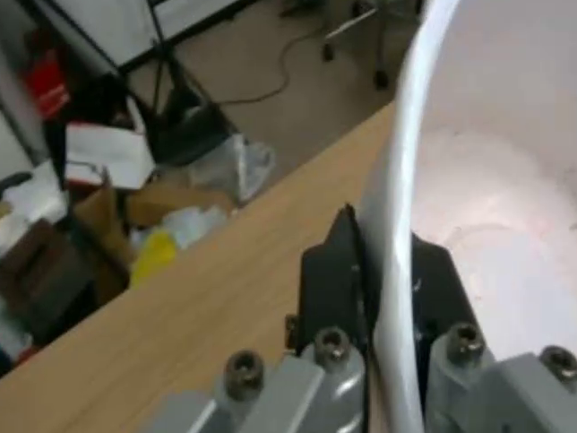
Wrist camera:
What's the depth to point (12, 168)? Use a full sentence.
Answer: From the lens, point (12, 168) is about 5.2 ft away.
What's the depth to point (330, 113)? Use a full sentence.
Answer: From the lens, point (330, 113) is about 7.1 ft away.
What's the depth to point (461, 203)? Use a full sentence.
Answer: From the lens, point (461, 203) is about 0.7 ft away.
What's the depth to point (541, 422)? Use a full sentence.
Answer: From the lens, point (541, 422) is about 0.2 ft away.
What's the depth to point (4, 10)? Use a full sentence.
Answer: From the lens, point (4, 10) is about 7.7 ft away.
